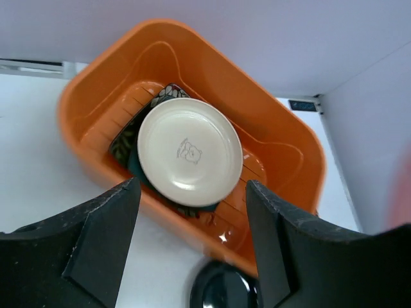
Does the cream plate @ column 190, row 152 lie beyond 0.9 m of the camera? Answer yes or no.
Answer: No.
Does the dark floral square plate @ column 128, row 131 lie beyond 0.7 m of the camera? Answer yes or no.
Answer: No.
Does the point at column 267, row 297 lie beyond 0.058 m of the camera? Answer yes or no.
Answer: Yes.
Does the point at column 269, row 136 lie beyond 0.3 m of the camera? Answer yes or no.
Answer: Yes.
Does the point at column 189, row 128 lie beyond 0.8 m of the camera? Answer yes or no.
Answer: No.
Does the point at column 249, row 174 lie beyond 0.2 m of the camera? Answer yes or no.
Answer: Yes.
